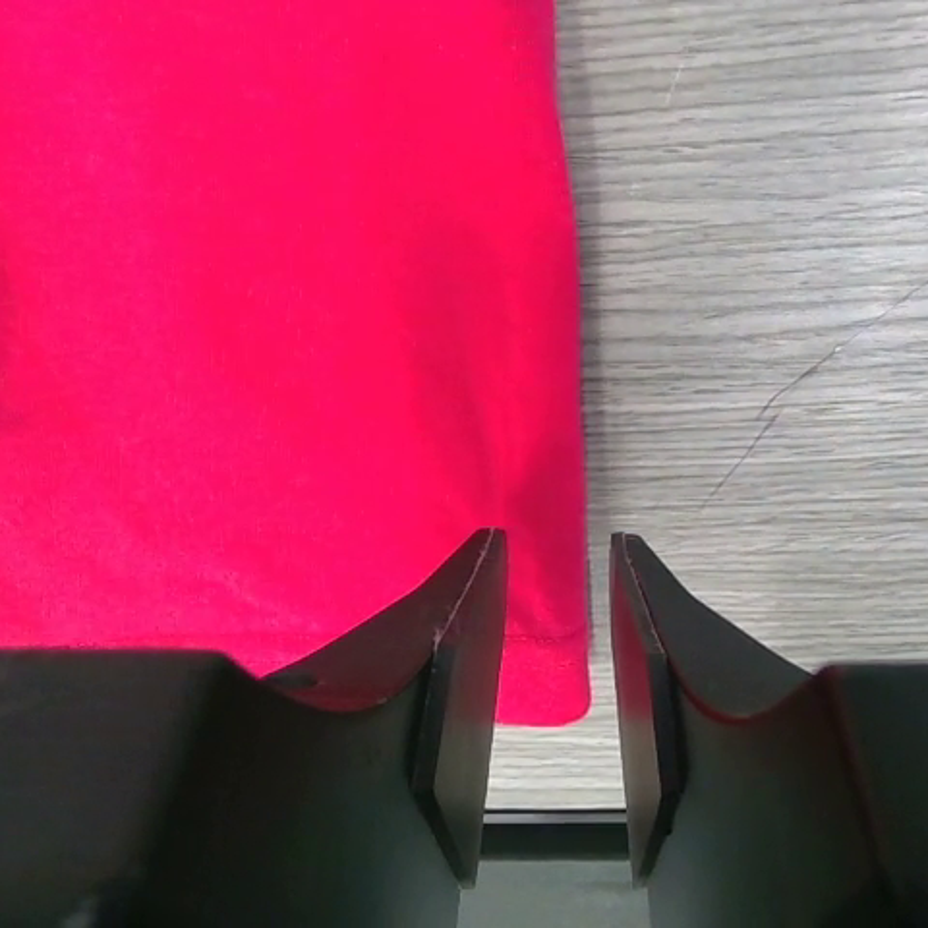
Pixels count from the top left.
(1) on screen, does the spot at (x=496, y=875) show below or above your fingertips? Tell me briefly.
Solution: The spot at (x=496, y=875) appears below the fingertips in the photo.
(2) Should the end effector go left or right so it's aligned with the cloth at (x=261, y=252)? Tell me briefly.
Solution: Left, judging by the image.
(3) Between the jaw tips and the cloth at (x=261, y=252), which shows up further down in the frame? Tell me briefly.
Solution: The jaw tips are further down in the frame.
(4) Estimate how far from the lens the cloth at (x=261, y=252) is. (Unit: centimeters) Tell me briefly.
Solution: Around 14.3 cm.
